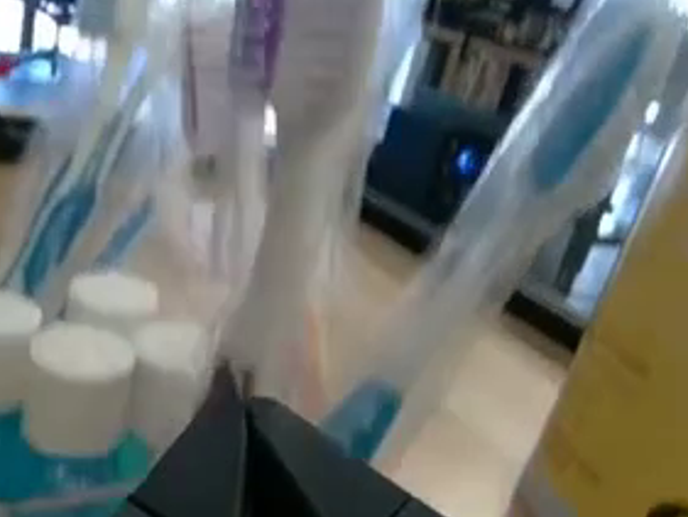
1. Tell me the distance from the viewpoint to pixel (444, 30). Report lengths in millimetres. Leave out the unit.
3897
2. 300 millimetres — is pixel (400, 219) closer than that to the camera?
no
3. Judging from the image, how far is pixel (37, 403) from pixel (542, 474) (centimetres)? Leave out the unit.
22.0
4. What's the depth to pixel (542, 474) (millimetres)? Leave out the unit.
318
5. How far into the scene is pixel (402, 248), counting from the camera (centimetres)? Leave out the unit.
60.3
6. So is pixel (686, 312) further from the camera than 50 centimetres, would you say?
no
